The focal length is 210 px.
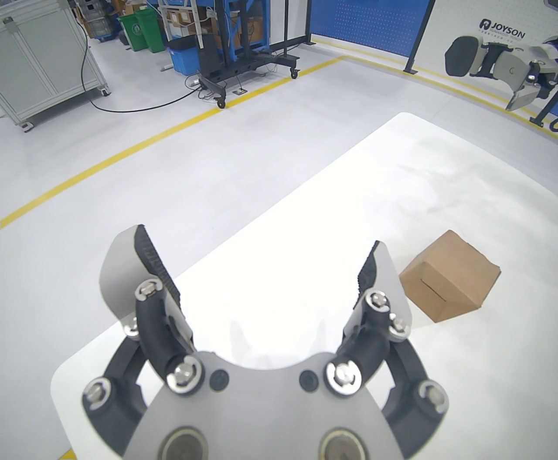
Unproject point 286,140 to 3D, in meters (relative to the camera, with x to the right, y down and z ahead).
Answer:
(0.147, -0.698, 1.570)

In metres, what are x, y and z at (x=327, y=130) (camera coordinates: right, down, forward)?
(0.483, -0.817, 1.639)

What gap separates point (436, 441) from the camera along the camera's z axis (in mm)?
217

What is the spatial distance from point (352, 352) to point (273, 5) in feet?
11.720

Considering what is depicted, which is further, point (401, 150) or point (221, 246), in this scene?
point (401, 150)

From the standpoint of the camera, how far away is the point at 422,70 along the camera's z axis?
2256mm

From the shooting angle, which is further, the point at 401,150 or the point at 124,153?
the point at 124,153

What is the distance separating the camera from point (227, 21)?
1843 mm

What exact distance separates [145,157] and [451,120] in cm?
258.1

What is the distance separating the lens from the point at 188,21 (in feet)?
7.914

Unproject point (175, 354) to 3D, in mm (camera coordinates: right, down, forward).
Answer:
(-30, 39, 66)

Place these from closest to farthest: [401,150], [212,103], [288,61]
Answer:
[401,150] → [212,103] → [288,61]

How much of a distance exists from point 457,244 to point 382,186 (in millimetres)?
209

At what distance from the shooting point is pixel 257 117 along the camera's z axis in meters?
1.768

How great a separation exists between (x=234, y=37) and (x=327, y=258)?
9.631ft

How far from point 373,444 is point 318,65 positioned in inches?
125.80

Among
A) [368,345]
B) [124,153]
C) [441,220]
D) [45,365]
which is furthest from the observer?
[124,153]

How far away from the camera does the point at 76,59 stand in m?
1.990

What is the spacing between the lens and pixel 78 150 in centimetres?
160.0

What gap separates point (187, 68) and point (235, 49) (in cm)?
59.7

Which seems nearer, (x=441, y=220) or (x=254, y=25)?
(x=441, y=220)

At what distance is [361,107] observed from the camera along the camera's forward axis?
1.828m

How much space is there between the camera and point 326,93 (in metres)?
1.989
